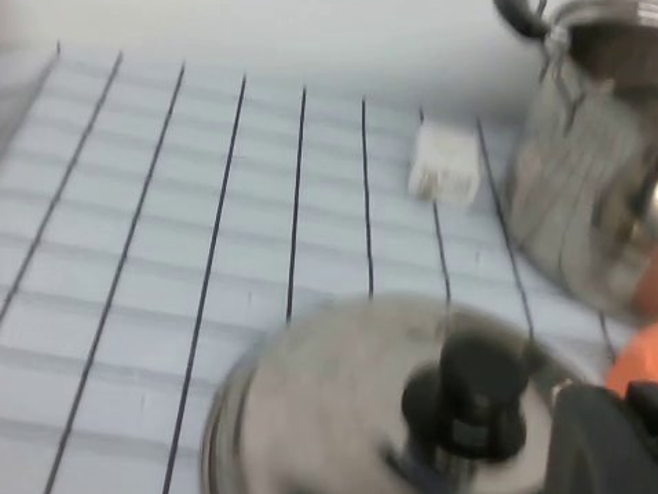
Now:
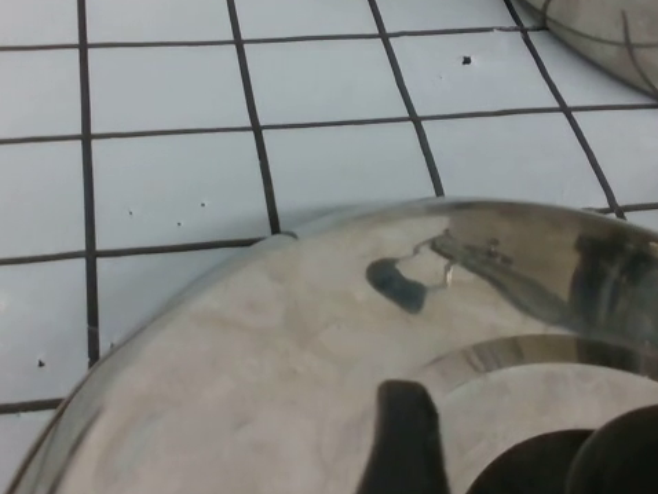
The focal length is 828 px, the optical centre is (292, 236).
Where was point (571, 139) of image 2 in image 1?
[518, 298]
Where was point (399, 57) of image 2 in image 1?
[444, 245]
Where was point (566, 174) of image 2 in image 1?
[512, 312]
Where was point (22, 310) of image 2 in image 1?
[261, 297]
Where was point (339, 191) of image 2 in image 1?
[402, 291]
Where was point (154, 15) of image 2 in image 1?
[330, 200]
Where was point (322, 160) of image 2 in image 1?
[397, 277]
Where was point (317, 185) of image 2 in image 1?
[393, 286]
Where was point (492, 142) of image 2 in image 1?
[480, 290]
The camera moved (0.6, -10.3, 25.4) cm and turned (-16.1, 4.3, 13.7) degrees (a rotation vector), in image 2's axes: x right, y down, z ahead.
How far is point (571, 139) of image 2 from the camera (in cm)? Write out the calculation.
Same point in image 1: (518, 298)
Lens distortion: small
Without the rotation = (518, 298) rotated by (16.1, -4.3, -13.7) degrees = (438, 17)
Shift in x = 438 − 571 = -133 px
Pixels from centre = 438 − 292 = 146 px
Depth = (focal length × move right − pixels from centre × move ahead) ÷ shift = (828 × 0.6 − 146 × 25.4) ÷ (-133) = (496.8 − 3708.4) ÷ (-133) = -3211.6 ÷ (-133) = 24.1 cm
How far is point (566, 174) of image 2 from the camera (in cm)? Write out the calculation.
Same point in image 1: (512, 312)
Lens distortion: small
Without the rotation = (512, 312) rotated by (16.1, -4.3, -13.7) degrees = (435, 32)
Shift in y = 32 − 174 = -142 px
Pixels from centre = 32 − 236 = -204 px
Depth = (focal length × move down − pixels from centre × move ahead) ÷ shift = (828 × (-10.3) − (-204) × 25.4) ÷ (-142) = (-8528.4 − (-5181.6)) ÷ (-142) = -3346.8 ÷ (-142) = 23.6 cm
